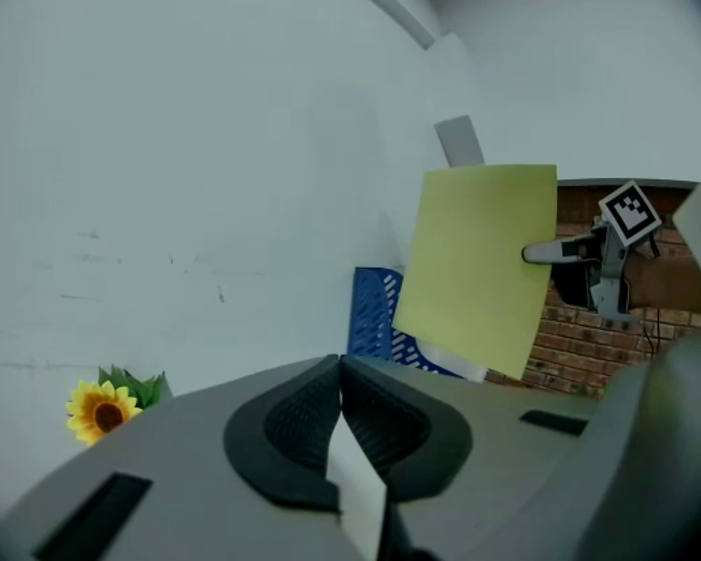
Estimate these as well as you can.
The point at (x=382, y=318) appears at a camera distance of 40.4 cm.
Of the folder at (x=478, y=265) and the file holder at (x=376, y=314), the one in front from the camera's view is the folder.
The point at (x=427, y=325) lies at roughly 33.3 cm from the camera.
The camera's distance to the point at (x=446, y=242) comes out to 31.1 cm.
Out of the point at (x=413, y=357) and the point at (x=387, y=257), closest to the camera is the point at (x=413, y=357).
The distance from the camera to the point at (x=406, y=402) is 6.9 cm.
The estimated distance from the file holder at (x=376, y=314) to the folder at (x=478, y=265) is 21.1 cm.
